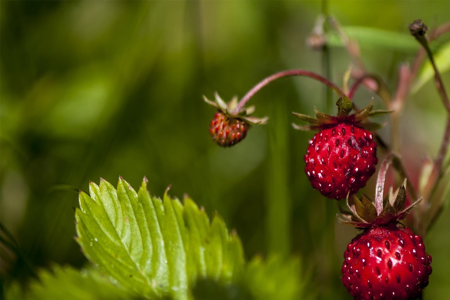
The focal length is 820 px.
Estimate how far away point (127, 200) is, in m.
0.112
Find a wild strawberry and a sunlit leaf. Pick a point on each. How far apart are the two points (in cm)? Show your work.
Wild strawberry: pixel (384, 252), depth ≈ 10.8 cm
Sunlit leaf: pixel (154, 242), depth ≈ 11.3 cm
Offset across the image ≈ 3.1 cm
Depth offset = 11.3 − 10.8 = 0.5 cm
Total distance = √(offset across the image² + depth offset²) = √(3.1² + 0.5²) = 3.1 cm
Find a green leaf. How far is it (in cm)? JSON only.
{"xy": [166, 274], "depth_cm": 11.2}
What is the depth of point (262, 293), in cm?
10.4
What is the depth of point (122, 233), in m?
0.112
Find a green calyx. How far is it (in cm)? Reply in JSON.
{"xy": [341, 116], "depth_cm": 11.6}
